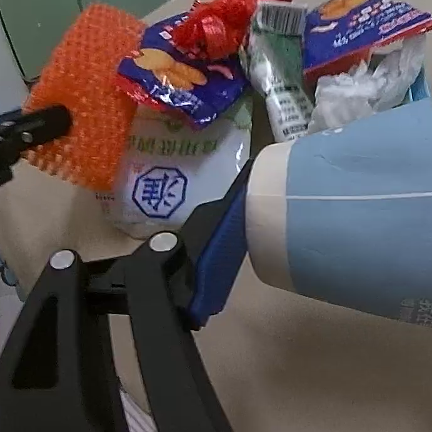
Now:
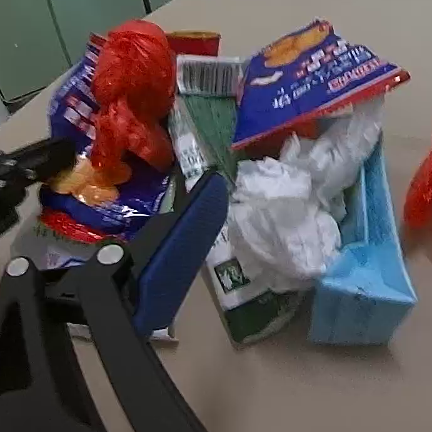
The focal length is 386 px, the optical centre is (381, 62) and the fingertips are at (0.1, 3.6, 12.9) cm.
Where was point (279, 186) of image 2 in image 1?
[355, 90]
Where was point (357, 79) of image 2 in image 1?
[403, 23]
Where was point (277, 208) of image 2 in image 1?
[354, 103]
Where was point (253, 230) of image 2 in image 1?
[336, 121]
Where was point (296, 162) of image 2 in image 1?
[363, 77]
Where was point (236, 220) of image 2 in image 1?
[321, 114]
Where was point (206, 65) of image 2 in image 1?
[280, 9]
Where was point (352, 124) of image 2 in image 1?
[403, 54]
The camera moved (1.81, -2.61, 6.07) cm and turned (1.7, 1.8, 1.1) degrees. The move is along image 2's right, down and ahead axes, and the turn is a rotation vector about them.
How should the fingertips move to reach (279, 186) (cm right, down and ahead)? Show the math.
Match in image 1: (355, 90)
Lens distortion: too large to triangulate
Depth by eye ≈ 13.6 cm
Right of the camera ≈ -3.8 cm
Down from the camera ≈ 4.7 cm
From the fingertips = (right, down, depth) - fingertips = (-3.8, 4.7, 13.6) - (0.1, 3.6, 12.9) = (-3.9, 1.1, 0.7) cm
Is that point where the fingertips would close? maybe
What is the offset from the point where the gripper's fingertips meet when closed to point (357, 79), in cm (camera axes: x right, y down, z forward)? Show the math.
Match in image 1: (403, 23)
Lens distortion: small
Without the rotation = (403, 23) rotated by (-1.7, -1.8, -1.1) degrees = (390, 34)
Parallax in y = 34 - 79 = -45 px
Pixels from centre = 34 - 62 = -28 px
Depth = (focal length * move down - pixels from centre * move ahead) / parallax = (386 * (-2.61) - (-28) * 6.07) / (-45) = (-1007.46 - (-169.96)) / (-45) = -837.5 / (-45) = 18.6 cm
Right of the camera = (x - centre x) * depth / focal length = (357 - 381) * 18.6 / 386 = -1.2 cm
Down from the camera = (y - centre y) * depth / focal length = (79 - 62) * 18.6 / 386 = 0.8 cm
From the fingertips = (right, down, depth) - fingertips = (-1.2, 0.8, 18.6) - (0.1, 3.6, 12.9) = (-1.3, -2.8, 5.7) cm
Is that point where the fingertips would close? no
